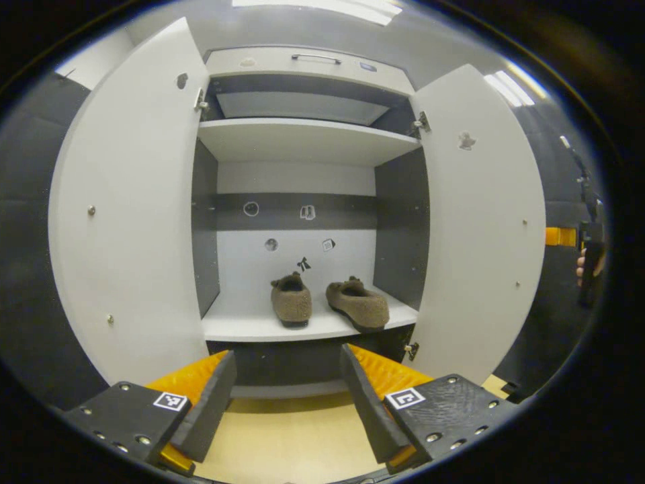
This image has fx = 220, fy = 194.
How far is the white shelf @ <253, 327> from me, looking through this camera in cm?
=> Roughly 40.8 centimetres.
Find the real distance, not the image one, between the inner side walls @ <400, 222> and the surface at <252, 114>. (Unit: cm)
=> Around 55.8 centimetres, point to point.
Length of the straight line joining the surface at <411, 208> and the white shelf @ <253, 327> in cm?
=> About 48.3 centimetres, straight-line.
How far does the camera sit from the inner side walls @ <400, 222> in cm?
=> About 55.5 centimetres.
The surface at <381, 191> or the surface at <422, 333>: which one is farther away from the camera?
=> Probably the surface at <381, 191>.
